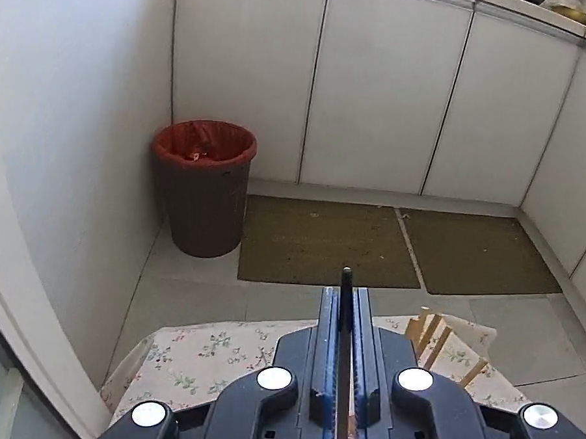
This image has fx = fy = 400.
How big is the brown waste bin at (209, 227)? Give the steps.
Physical size ≈ 36.9 cm
Edge pixels: (203, 120), (203, 257)
Apparent size = 257 - 120 = 137 px
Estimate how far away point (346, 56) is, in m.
1.02
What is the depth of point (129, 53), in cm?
67.8
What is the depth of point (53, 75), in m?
0.42
